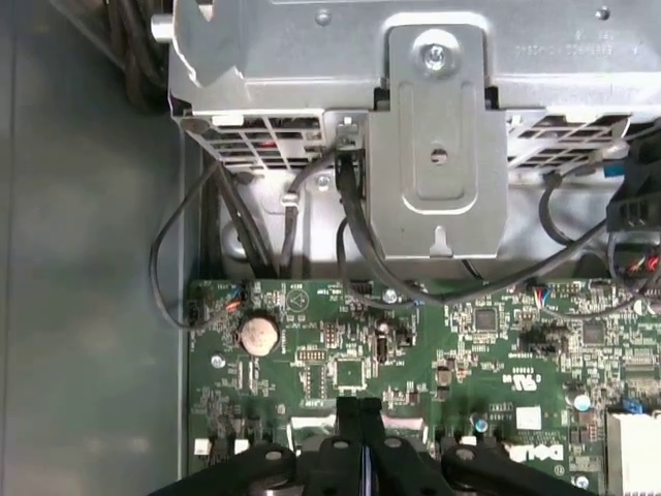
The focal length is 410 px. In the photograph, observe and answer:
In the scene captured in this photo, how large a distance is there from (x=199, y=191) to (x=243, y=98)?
0.343ft

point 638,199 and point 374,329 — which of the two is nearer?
point 638,199

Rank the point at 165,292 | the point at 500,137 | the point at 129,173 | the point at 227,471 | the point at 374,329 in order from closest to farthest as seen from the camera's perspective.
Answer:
1. the point at 227,471
2. the point at 500,137
3. the point at 129,173
4. the point at 165,292
5. the point at 374,329

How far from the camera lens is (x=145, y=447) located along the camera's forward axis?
0.592ft

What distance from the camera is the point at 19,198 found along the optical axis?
10.7 centimetres

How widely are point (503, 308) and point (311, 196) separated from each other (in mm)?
124

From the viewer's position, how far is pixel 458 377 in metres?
0.221

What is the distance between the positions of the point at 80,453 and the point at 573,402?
229 mm

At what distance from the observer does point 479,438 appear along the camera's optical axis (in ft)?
0.709

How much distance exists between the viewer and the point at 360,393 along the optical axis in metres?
0.222

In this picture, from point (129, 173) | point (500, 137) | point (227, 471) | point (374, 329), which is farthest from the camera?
point (374, 329)

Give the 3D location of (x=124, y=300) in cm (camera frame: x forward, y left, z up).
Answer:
(16.4, 8.2, -1.9)

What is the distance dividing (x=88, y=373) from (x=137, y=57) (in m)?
0.112

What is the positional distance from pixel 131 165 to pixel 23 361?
8.8 centimetres

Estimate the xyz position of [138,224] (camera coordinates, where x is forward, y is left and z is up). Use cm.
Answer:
(17.5, 8.1, 1.2)

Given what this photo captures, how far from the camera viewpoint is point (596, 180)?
23.8 centimetres

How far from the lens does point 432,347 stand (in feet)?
0.728

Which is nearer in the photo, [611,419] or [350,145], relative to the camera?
[350,145]

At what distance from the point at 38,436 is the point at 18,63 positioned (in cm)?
10.3

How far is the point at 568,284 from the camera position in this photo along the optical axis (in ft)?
0.726

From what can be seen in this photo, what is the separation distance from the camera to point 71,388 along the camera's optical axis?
0.428ft

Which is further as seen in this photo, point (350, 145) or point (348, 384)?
point (348, 384)

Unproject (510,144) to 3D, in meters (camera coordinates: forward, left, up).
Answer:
(0.187, -0.084, 0.050)
